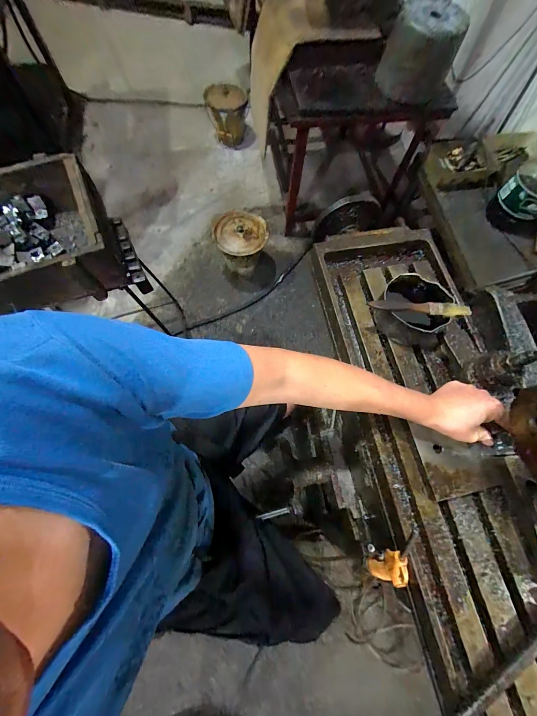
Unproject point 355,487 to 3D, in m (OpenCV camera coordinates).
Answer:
(0.171, 0.254, 0.570)

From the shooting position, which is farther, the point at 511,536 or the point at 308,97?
the point at 308,97

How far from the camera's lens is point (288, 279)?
164.1 centimetres

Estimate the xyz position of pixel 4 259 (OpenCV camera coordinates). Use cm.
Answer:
(-57.4, -21.4, 62.8)

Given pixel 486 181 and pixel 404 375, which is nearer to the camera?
pixel 404 375

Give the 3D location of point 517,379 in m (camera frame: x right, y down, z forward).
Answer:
(0.325, 0.028, 0.378)

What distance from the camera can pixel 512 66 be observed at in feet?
4.466

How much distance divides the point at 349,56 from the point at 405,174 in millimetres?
518

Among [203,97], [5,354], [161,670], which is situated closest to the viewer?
[5,354]

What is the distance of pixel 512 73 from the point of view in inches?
54.05

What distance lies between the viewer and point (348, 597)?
0.970 m

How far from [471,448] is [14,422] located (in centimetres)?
52.2

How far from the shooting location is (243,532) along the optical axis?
57.1 centimetres

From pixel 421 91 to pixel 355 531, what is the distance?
1.471 meters

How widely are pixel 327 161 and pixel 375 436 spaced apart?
7.205ft

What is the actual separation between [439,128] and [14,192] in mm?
2063

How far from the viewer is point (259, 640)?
0.504 meters

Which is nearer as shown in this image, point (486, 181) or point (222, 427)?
point (222, 427)

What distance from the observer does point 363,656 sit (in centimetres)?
105.8

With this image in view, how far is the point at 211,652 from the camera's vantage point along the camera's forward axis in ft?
3.699

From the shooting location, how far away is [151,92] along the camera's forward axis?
6.723 feet

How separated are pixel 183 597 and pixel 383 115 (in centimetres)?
165.4

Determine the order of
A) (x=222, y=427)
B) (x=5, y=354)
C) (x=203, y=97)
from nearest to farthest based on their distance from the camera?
1. (x=5, y=354)
2. (x=222, y=427)
3. (x=203, y=97)
